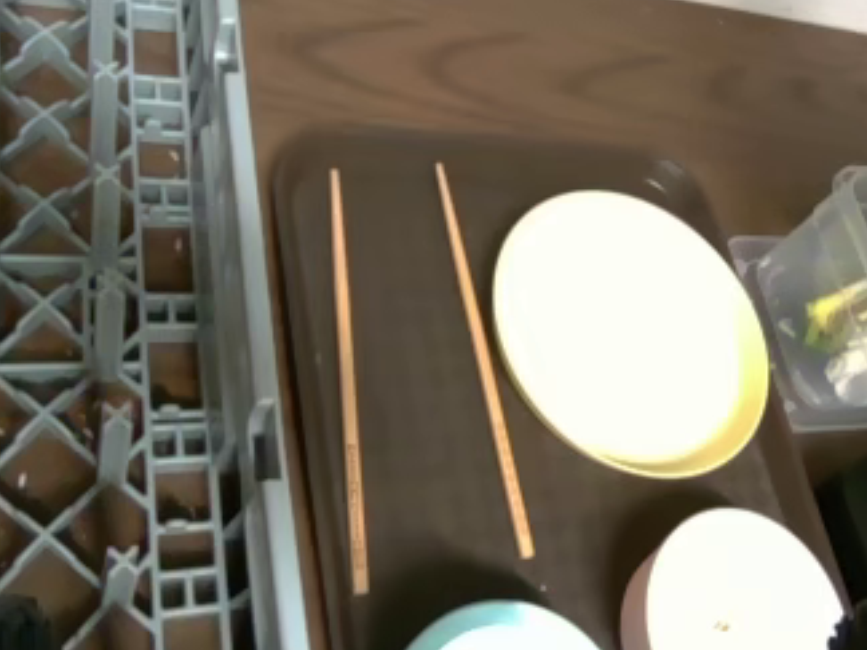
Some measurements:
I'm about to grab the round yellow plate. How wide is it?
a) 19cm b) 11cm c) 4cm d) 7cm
a)
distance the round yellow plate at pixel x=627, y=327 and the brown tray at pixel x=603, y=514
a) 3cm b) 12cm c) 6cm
b)
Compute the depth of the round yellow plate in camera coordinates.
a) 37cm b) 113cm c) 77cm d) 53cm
d)
